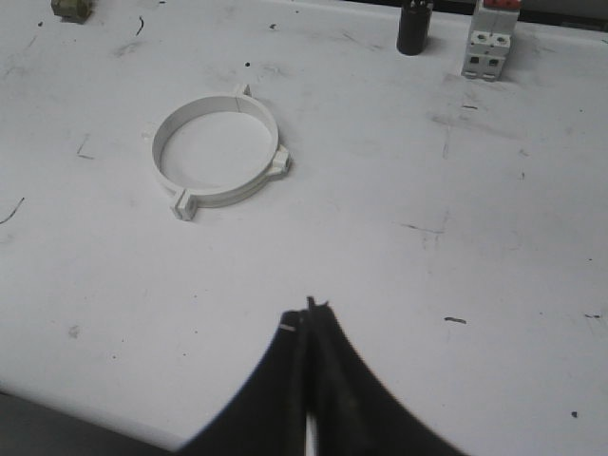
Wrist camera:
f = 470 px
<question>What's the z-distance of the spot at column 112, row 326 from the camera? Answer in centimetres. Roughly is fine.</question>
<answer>It's about 36 cm away.</answer>
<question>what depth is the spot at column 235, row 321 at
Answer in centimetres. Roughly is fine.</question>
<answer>It's 36 cm away.</answer>
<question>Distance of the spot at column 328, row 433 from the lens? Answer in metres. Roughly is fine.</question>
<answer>0.07 m.</answer>
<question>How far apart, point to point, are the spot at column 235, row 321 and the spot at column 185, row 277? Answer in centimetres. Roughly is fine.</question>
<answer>About 6 cm.</answer>
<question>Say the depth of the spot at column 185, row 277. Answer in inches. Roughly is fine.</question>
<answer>It's roughly 15 in from the lens.</answer>
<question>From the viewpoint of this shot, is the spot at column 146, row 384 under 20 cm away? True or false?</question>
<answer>false</answer>
